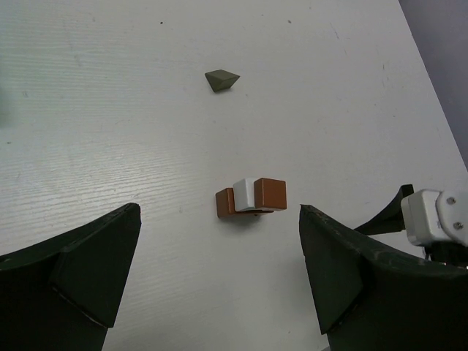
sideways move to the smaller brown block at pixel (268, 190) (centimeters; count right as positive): +4.4
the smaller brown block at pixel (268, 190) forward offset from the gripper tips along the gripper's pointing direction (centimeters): 8.9
